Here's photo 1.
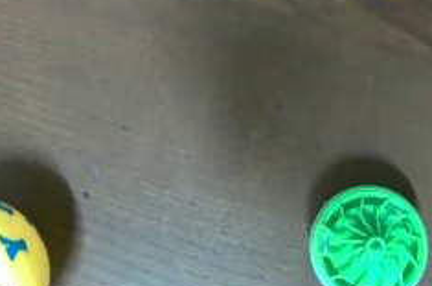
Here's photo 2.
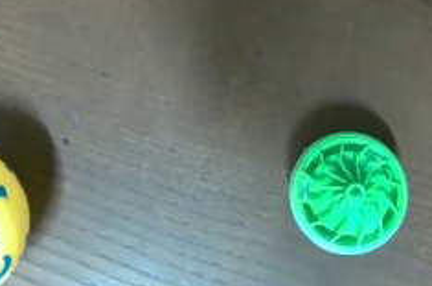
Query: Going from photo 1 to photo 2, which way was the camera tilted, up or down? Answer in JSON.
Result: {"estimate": "down"}
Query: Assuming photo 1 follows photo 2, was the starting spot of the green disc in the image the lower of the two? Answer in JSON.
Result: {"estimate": "no"}
